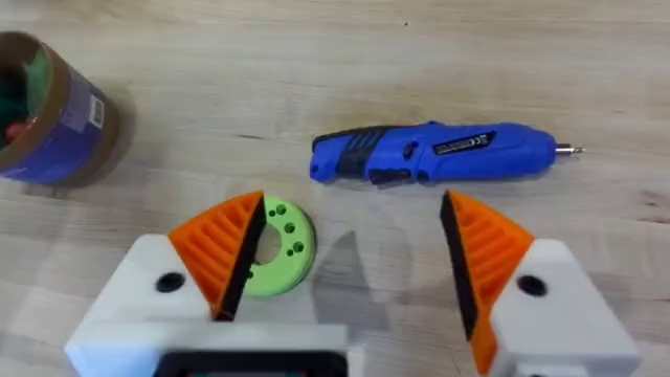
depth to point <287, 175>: 379 mm
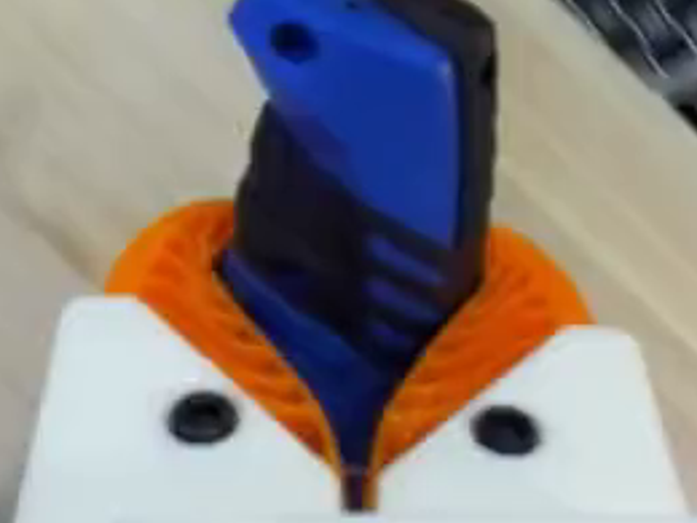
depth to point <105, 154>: 368 mm
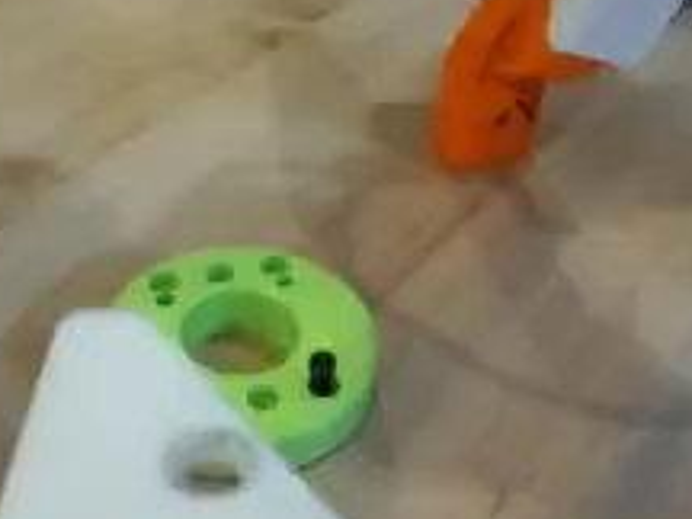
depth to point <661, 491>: 369 mm
